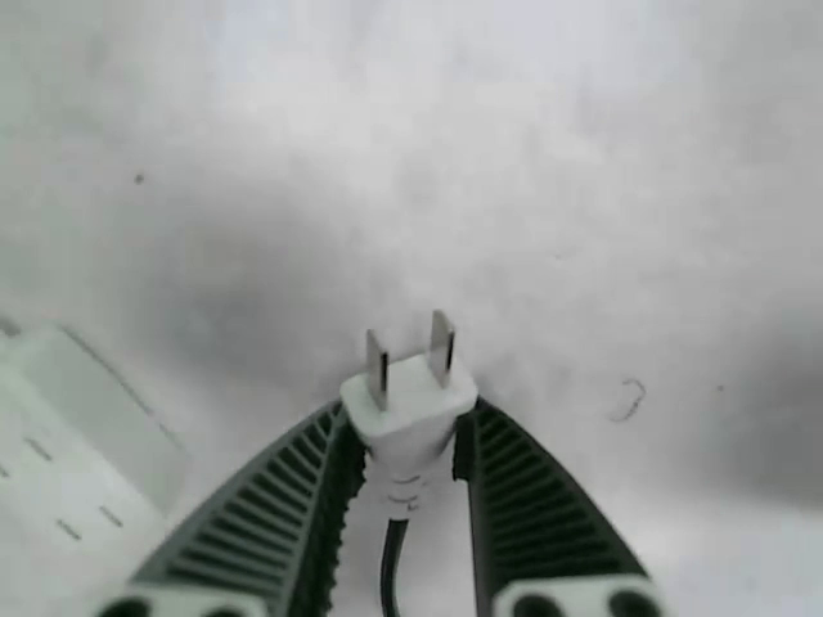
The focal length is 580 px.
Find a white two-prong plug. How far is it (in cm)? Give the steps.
Pixel: (404, 404)
Opposite edges: (360, 435), (476, 388)
Apparent span = √((476 - 360)² + (435 - 388)²) = 125 px
Real span ≈ 2.6 cm
Depth = focal length · real span / apparent span = 580 · 2.6 / 125 = 12.1 cm
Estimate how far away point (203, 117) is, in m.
0.114
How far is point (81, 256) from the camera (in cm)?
13.2
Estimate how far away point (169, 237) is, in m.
0.128
